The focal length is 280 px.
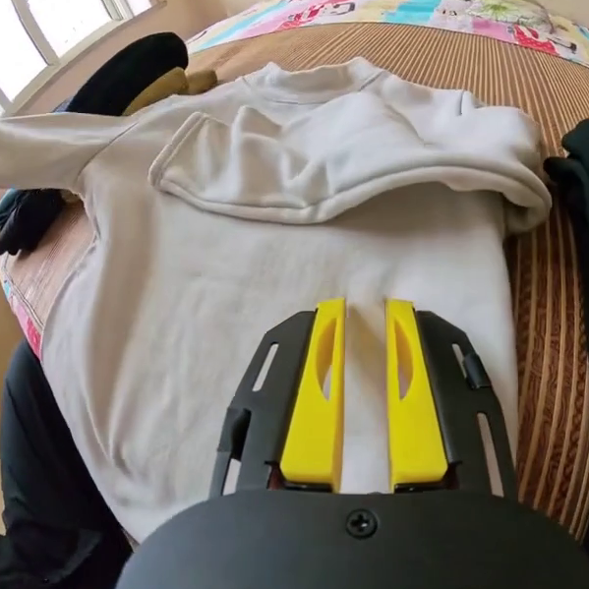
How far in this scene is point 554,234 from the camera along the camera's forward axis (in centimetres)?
16.4

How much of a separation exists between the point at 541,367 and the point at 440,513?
0.169m

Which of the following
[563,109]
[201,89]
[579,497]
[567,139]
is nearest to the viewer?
[579,497]

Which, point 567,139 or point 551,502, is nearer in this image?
point 551,502

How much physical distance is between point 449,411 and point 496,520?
3.4 centimetres

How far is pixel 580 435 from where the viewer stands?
101 millimetres

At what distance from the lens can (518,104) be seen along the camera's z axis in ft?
0.797

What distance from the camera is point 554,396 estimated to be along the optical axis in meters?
0.121

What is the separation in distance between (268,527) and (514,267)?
0.223 m

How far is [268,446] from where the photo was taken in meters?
0.066

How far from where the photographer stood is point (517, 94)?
0.828 ft

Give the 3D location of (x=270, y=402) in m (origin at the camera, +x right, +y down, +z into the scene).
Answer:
(-0.008, 0.031, 0.078)

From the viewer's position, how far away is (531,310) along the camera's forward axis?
0.150 meters

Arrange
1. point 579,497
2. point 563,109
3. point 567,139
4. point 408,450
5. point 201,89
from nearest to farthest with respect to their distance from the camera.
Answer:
point 408,450 < point 579,497 < point 567,139 < point 563,109 < point 201,89

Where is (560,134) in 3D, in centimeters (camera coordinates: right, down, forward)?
(32.1, -22.0, 20.5)

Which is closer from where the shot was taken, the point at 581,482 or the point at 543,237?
the point at 581,482

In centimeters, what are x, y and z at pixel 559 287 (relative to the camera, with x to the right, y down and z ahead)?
(20.3, -0.9, 14.7)

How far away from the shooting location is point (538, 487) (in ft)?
0.330

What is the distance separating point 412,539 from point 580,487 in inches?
7.60

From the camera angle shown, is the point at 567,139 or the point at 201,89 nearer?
the point at 567,139

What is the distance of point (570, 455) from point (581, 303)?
0.393ft

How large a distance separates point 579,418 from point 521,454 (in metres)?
0.056

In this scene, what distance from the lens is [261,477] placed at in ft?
0.193
